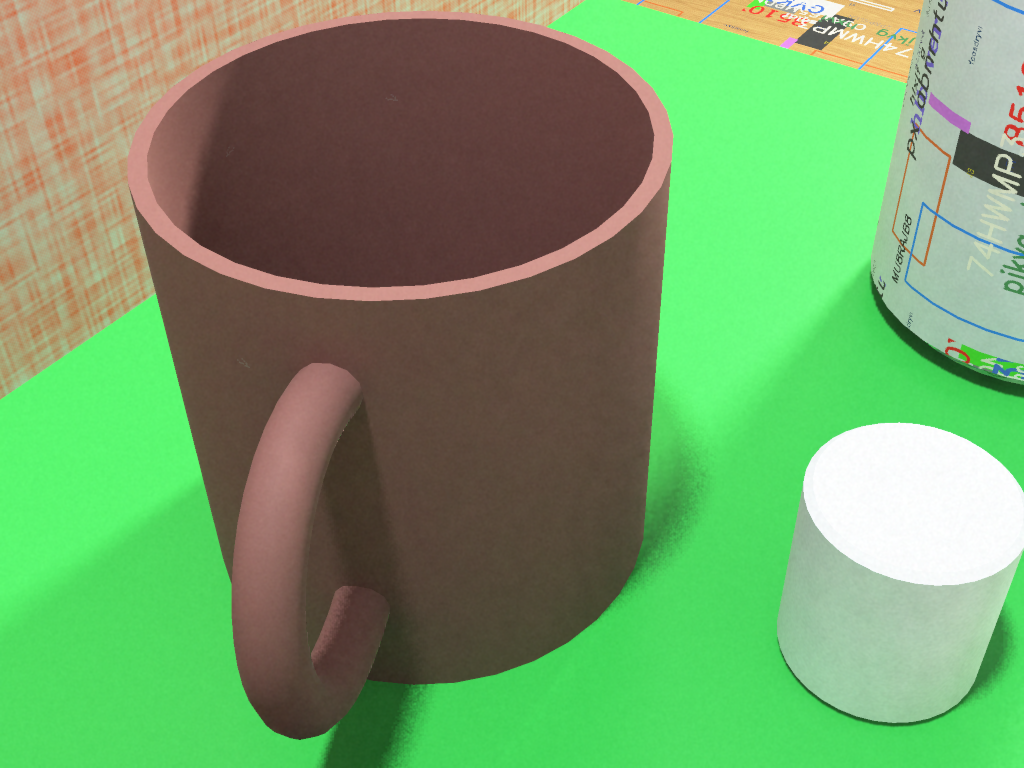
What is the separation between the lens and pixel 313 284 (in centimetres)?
17.8

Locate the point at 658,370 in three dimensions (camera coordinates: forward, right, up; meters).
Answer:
(0.296, 0.033, 0.003)

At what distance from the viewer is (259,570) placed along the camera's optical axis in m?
0.167

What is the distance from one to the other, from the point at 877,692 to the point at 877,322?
0.370 feet

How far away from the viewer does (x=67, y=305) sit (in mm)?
298

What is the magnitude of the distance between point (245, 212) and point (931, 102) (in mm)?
140

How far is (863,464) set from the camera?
0.217 meters

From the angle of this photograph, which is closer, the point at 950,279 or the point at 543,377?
the point at 543,377

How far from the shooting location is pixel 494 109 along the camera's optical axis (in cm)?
24.6

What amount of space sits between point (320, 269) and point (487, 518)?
0.269 ft

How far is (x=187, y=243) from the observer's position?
0.609 feet

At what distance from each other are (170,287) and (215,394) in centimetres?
1.8

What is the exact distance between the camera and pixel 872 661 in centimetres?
21.5

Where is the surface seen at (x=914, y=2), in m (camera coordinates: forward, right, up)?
(2.069, 0.641, 0.607)

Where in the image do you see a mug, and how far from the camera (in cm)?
(432, 383), 18.5 cm

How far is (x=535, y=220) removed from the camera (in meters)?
0.259
